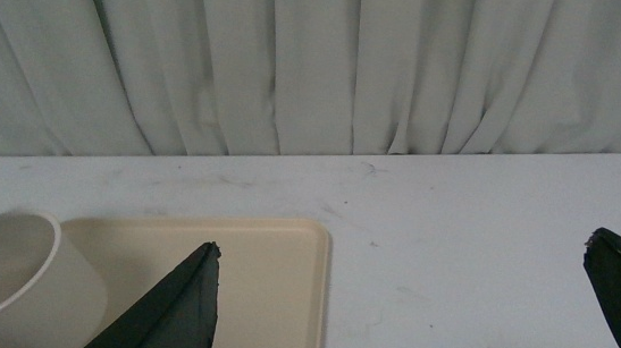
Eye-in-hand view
the plate at pixel (268, 307) offset from the fingertips along pointing direction: 19.4 centimetres.
side offset from the fingertips to the plate at pixel (268, 307): 7.9 centimetres to the left.
side offset from the fingertips to the mug at pixel (30, 298): 22.4 centimetres to the left.
forward distance from fingertips along the gripper's pointing direction to the mug at pixel (30, 298): 13.3 centimetres.
Wrist-cam up/down from the tool axis toward the mug at pixel (30, 298): Down.
Cam view up-or-down from the gripper's centerline for the plate at pixel (268, 307): Down.
